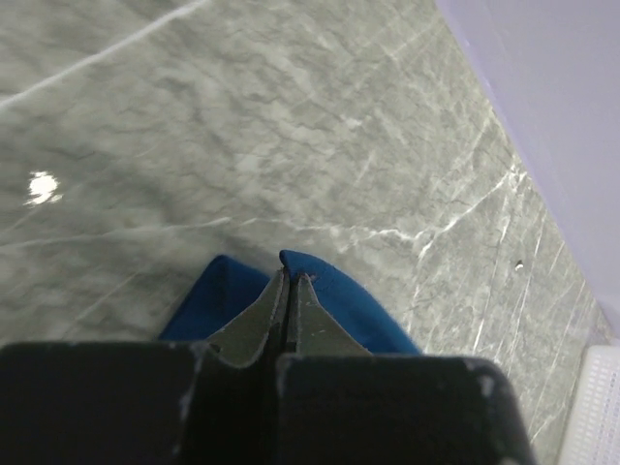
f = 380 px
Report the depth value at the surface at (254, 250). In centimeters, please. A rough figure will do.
The surface at (254, 250) lies at roughly 20 cm from the camera.
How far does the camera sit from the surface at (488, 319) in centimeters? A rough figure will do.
In this image, the depth of the surface at (488, 319) is roughly 39 cm.
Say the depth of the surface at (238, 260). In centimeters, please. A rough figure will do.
In this image, the depth of the surface at (238, 260) is roughly 19 cm.
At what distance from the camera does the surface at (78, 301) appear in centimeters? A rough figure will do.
Looking through the camera, the surface at (78, 301) is about 15 cm away.
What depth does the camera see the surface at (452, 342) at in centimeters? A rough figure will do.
From where the picture was taken, the surface at (452, 342) is about 35 cm away.
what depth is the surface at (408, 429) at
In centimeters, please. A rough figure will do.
Seen from the camera, the surface at (408, 429) lies at a depth of 3 cm.
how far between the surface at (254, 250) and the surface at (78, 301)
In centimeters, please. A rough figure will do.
Going straight from the surface at (254, 250) to the surface at (78, 301) covers 8 cm.
